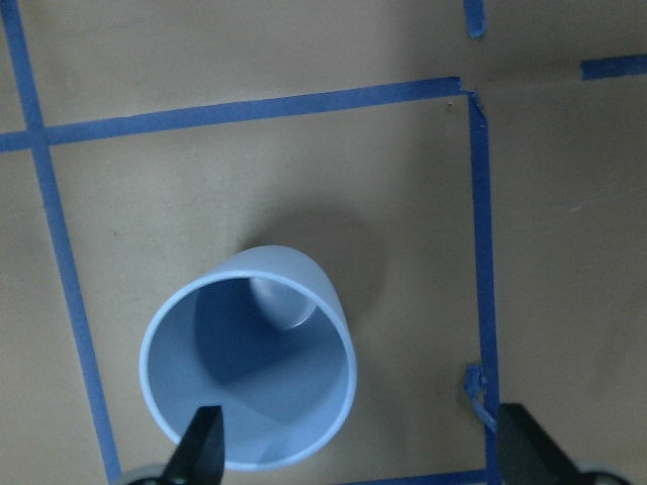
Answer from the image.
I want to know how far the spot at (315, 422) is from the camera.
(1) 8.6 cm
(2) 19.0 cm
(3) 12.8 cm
2
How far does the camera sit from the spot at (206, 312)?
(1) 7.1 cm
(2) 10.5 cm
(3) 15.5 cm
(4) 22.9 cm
4
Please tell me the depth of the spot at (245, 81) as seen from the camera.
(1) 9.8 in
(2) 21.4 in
1
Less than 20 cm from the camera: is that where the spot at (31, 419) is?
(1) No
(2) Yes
1
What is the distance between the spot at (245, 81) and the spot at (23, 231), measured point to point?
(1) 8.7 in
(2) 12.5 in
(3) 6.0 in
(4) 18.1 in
3
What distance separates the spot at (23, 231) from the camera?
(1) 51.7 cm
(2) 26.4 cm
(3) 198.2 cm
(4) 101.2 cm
2
